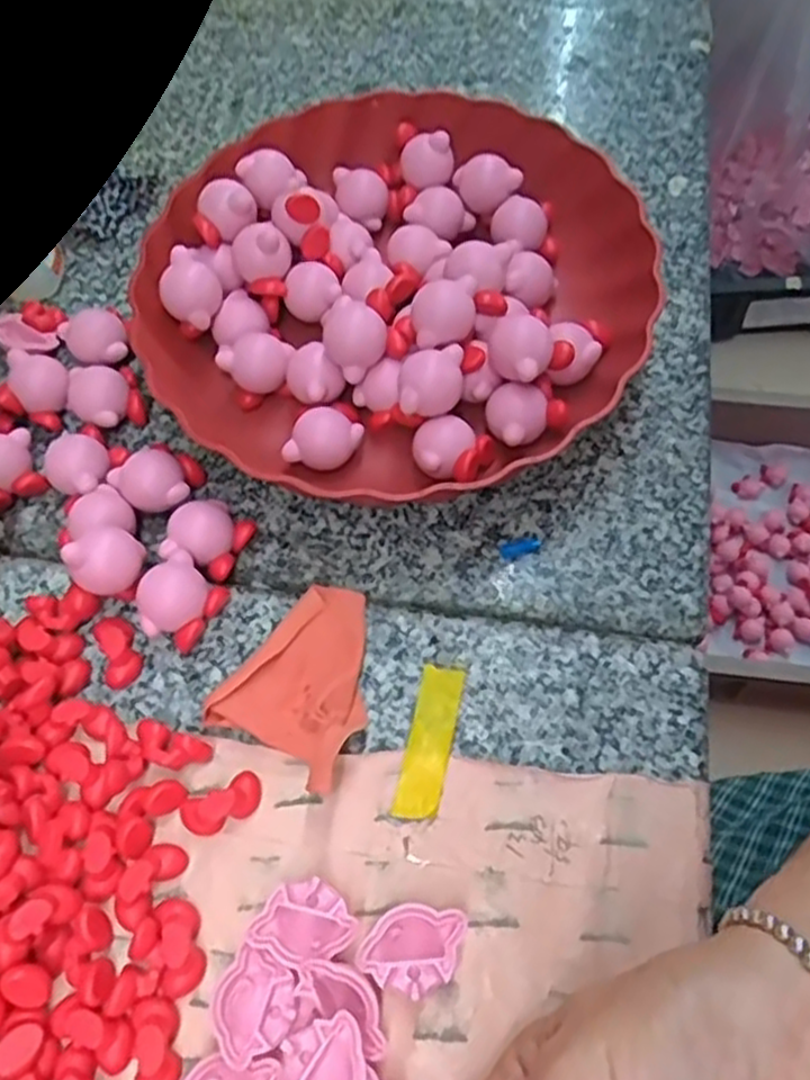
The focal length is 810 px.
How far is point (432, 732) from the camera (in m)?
0.324
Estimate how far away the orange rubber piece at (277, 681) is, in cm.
32.7
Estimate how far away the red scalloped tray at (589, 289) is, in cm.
40.0
